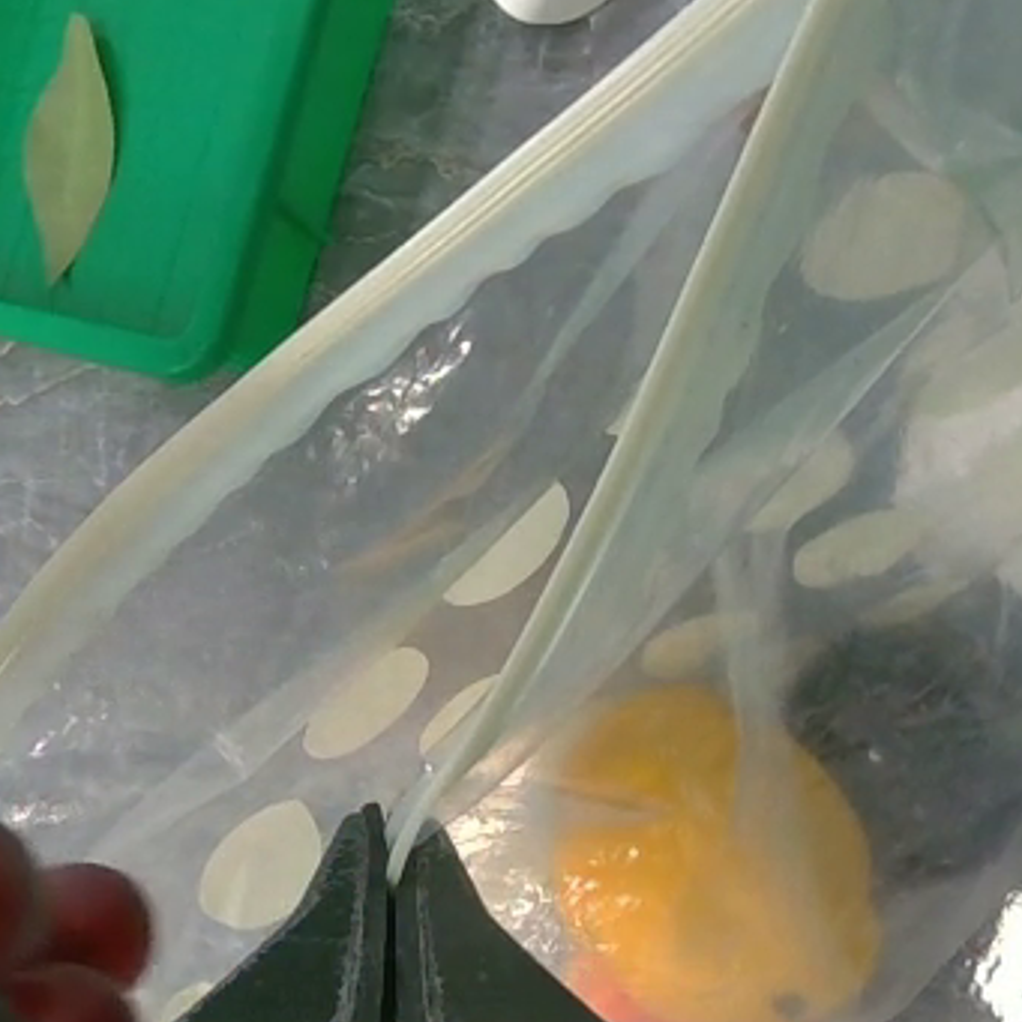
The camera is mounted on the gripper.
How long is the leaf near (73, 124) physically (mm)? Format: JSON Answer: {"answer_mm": 95}
